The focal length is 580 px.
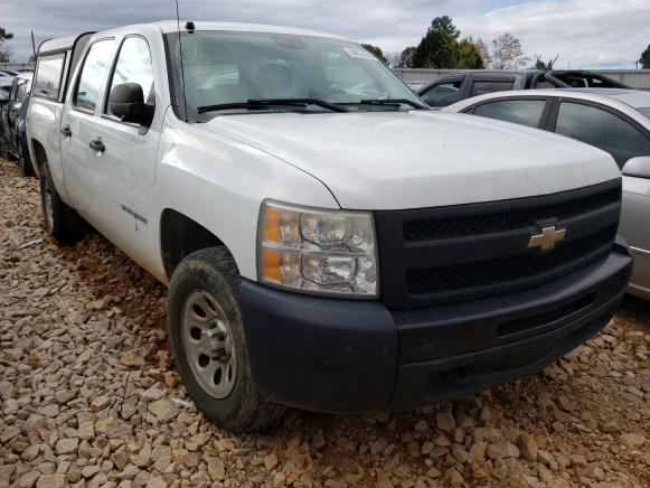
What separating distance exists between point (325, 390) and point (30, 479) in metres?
1.37

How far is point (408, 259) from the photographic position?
1962mm

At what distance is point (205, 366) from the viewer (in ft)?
9.03

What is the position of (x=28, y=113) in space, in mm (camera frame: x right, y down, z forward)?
(-2919, -1283, 5631)

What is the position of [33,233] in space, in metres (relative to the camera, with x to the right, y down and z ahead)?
(-2.98, -0.11, 5.84)

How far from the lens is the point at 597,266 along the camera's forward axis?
8.64 feet

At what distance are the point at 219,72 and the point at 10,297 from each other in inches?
98.8

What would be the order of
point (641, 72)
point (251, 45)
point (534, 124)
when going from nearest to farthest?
point (251, 45), point (534, 124), point (641, 72)

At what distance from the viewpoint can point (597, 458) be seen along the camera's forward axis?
262 cm

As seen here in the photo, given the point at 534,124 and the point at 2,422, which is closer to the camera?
the point at 2,422

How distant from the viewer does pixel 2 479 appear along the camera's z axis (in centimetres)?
240

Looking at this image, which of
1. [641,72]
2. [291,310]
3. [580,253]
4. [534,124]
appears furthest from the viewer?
[641,72]

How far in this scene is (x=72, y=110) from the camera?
4248 millimetres

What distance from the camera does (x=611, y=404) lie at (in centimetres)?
306

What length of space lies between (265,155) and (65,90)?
3257 millimetres

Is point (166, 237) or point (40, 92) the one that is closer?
point (166, 237)

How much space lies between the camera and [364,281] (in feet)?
6.49

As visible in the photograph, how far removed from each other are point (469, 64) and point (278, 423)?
145ft

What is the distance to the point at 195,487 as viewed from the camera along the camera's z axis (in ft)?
7.83

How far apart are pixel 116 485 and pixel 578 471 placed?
6.44ft

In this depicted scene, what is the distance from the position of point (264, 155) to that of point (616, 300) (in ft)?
5.82

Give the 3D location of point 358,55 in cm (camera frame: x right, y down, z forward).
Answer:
(22, -123, 377)

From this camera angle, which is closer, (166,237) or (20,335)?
(166,237)
